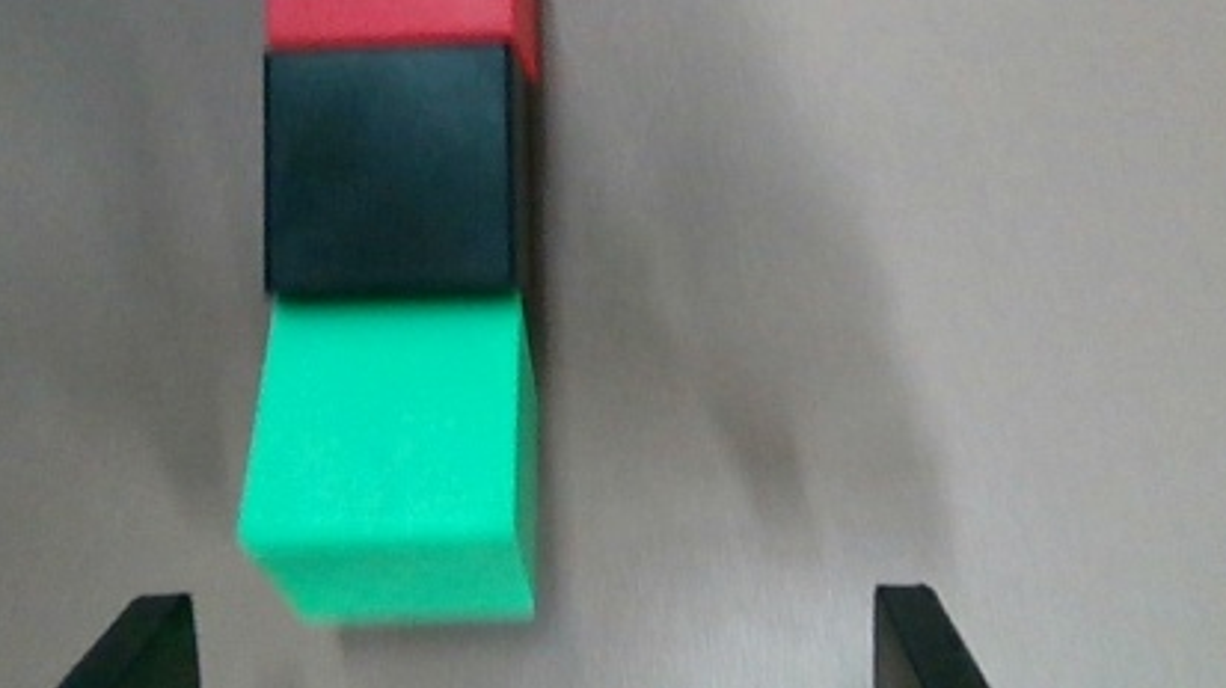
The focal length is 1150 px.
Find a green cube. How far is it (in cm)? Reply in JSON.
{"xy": [390, 496], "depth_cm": 14.1}
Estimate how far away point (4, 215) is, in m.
0.191
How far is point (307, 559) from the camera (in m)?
0.143
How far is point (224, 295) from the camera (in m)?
0.190
